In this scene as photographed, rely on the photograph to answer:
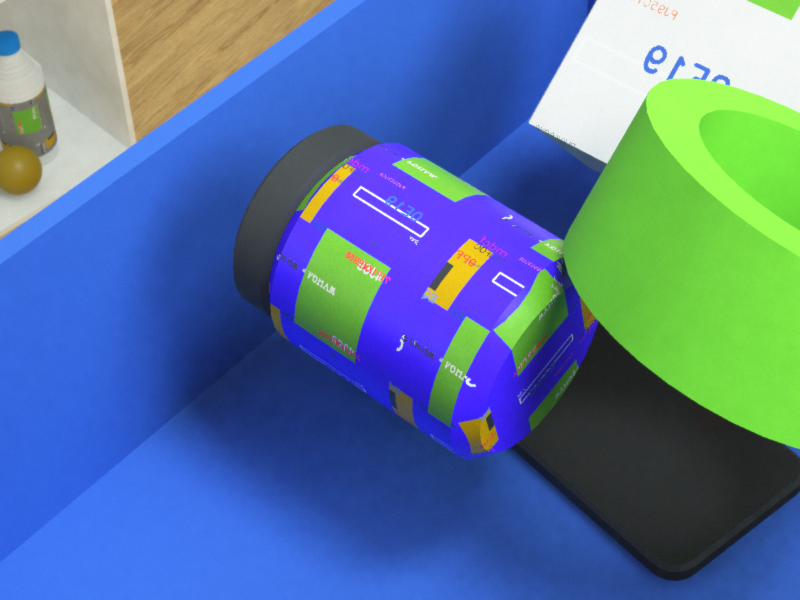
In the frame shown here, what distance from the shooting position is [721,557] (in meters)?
0.559

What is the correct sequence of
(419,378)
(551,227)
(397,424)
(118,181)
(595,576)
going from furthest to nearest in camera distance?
(551,227) > (397,424) > (595,576) > (118,181) > (419,378)

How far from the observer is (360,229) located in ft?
1.603

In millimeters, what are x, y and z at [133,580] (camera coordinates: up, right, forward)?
(-92, -87, 558)

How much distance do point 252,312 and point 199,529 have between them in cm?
8.5

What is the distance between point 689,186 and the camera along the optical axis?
1.402 ft

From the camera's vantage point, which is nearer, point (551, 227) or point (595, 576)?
point (595, 576)

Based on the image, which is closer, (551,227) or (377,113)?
(377,113)

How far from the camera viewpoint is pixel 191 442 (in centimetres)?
59.7

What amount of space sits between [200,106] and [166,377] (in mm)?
102

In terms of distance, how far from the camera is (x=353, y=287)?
1.596 feet

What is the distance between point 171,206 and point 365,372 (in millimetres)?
96

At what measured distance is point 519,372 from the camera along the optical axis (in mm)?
484

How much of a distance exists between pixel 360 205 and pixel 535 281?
0.057 m

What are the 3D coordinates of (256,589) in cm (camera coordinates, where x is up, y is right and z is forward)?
(-9.4, -4.7, 55.5)

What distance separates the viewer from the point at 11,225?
1949mm

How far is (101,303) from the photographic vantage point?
1.776ft
